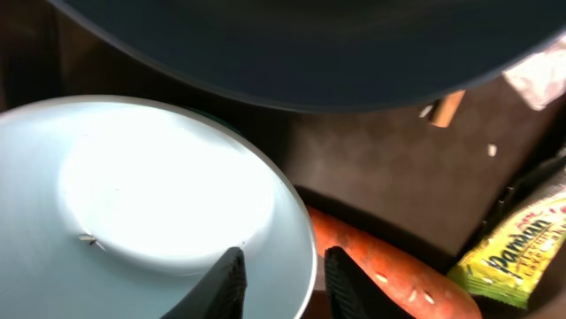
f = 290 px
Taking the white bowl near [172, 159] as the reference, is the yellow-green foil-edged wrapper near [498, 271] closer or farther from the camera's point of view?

Farther.

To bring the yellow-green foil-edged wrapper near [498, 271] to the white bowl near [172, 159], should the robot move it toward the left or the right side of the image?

Left.

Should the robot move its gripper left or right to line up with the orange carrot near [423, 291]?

Right.

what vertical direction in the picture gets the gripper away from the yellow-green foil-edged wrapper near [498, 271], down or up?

Up.

